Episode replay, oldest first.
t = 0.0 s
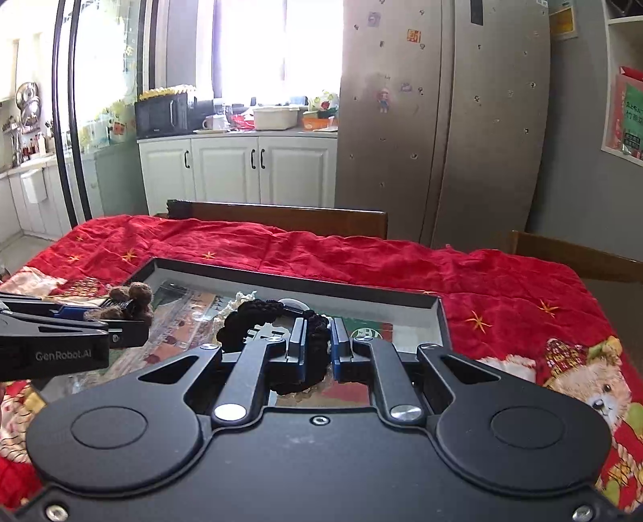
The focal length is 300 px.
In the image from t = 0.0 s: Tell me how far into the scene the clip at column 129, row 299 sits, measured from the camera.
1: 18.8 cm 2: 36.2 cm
1
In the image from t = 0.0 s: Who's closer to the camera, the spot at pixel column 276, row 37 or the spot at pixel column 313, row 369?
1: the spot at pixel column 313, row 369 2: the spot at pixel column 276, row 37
1
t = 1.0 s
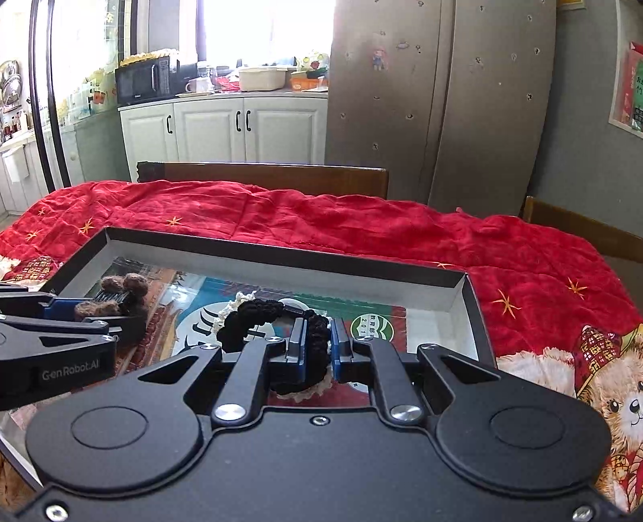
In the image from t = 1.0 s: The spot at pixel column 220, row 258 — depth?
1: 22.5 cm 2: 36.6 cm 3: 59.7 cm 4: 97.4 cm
1
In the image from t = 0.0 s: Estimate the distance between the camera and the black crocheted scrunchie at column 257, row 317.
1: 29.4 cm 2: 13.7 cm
2
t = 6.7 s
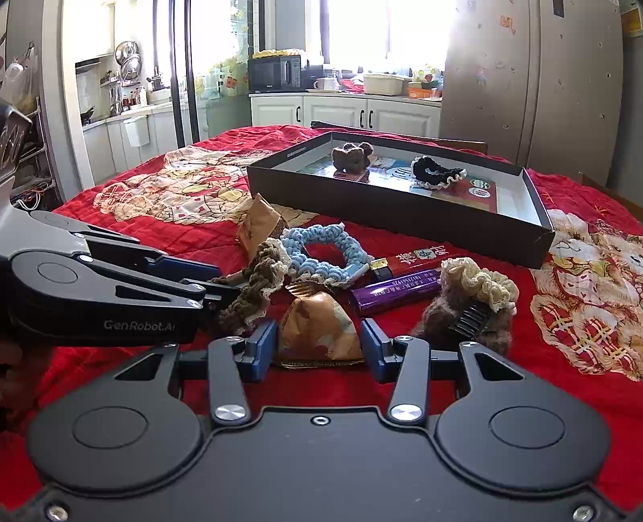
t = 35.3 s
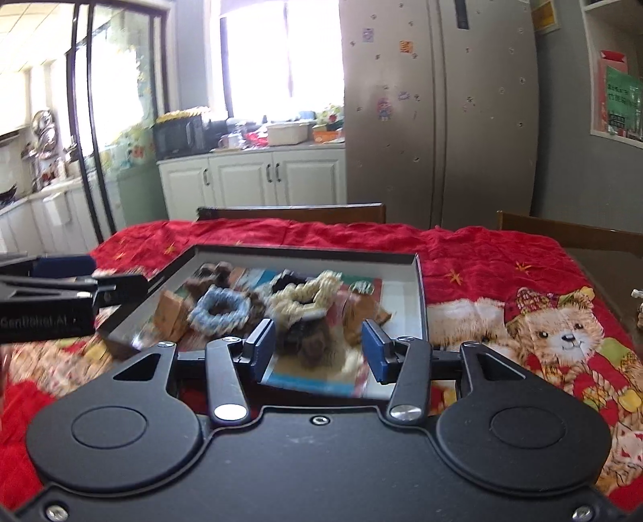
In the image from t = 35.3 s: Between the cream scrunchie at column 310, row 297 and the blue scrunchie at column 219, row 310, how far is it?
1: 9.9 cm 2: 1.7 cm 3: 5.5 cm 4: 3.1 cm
1
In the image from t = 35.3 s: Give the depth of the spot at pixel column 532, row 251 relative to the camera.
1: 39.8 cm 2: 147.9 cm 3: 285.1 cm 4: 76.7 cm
1
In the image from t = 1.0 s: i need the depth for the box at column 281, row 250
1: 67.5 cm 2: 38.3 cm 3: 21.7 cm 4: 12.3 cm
3
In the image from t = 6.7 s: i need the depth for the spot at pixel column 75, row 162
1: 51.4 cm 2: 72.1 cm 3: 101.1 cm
3
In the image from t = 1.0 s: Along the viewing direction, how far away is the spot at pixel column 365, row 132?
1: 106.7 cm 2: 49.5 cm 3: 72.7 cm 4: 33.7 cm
1
